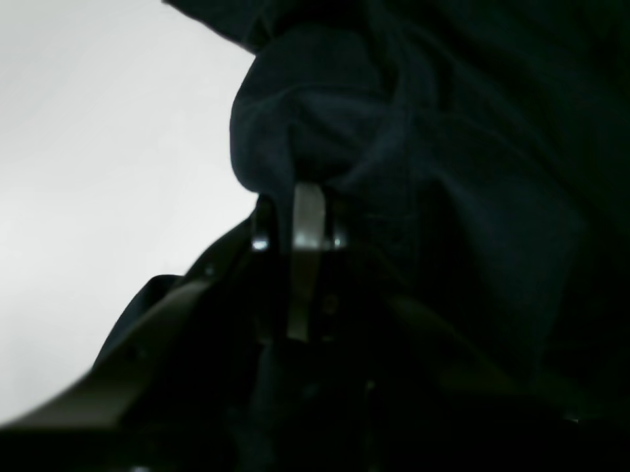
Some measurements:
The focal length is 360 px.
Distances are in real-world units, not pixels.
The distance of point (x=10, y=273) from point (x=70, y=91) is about 14.3 centimetres.
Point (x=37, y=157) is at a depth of 25.2 centimetres.
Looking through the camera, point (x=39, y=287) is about 24.7 centimetres away.
